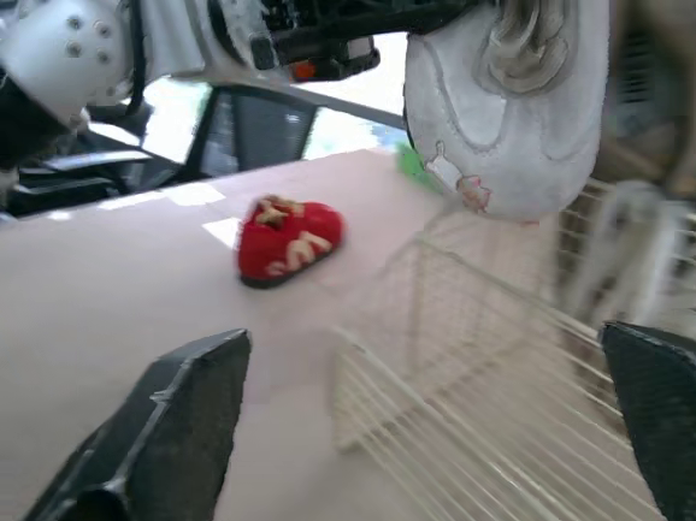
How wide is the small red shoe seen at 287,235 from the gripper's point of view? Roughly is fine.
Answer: 9 centimetres
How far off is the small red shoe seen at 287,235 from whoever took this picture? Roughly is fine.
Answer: 44 centimetres
